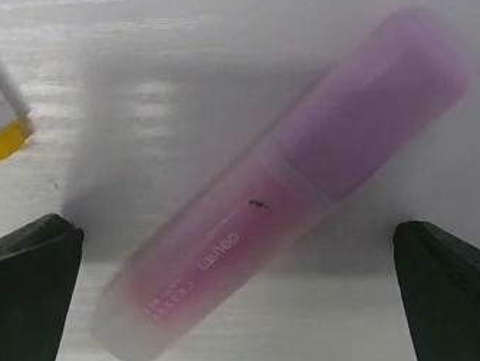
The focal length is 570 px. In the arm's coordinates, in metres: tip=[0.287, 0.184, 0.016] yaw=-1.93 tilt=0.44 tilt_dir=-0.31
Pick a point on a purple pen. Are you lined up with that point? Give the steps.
Purple pen: at (407, 74)
Spot straight below the gripper: (235, 233)
Gap right in the image ≈ 0.036 m
Gap up in the image ≈ 0.047 m
Image right, in the arm's axes = (cos(yaw), sin(yaw)) = (cos(-1.93), sin(-1.93)) = (-0.352, -0.936)
Image up, in the arm's axes = (-sin(yaw), cos(yaw)) = (0.936, -0.352)
Move = gap right · image right + gap up · image up = 0.036 · (-0.352, -0.936) + 0.047 · (0.936, -0.352) = (0.031, -0.050) m
New position = tip + move = (0.287, 0.184) + (0.031, -0.050) = (0.318, 0.134) m
Distance to move = √(0.031² + (-0.050)²) = 0.059 m
Lined up (within 0.02 m)? 0.059 ≥ 0.02, so no
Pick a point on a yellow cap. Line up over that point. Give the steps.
Yellow cap: at (7, 138)
Spot straight below the gripper: (235, 233)
Gap right in the image ≈ -0.055 m
Gap up in the image ≈ 0.027 m
Image right, in the arm's axes = (cos(yaw), sin(yaw)) = (cos(-1.93), sin(-1.93)) = (-0.352, -0.936)
Image up, in the arm's axes = (-sin(yaw), cos(yaw)) = (0.936, -0.352)
Move = gap right · image right + gap up · image up = -0.055 · (-0.352, -0.936) + 0.027 · (0.936, -0.352) = (0.045, 0.042) m
New position = tip + move = (0.287, 0.184) + (0.045, 0.042) = (0.332, 0.226) m
Distance to move = √(0.045² + 0.042²) = 0.062 m
Already lined up (within 0.02 m)? 0.062 ≥ 0.02, so no
